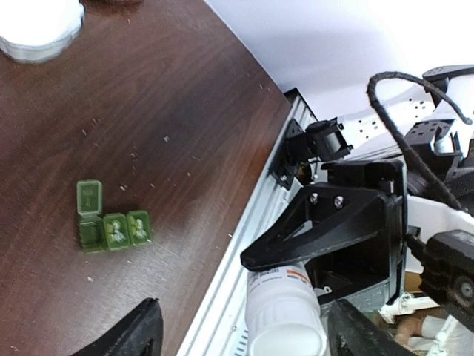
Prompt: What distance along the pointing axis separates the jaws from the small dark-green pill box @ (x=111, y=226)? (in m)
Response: 0.150

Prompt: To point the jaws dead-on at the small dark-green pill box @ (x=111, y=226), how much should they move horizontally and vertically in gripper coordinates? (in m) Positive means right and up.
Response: (-0.155, -0.062)

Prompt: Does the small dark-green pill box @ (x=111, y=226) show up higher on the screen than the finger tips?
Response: yes

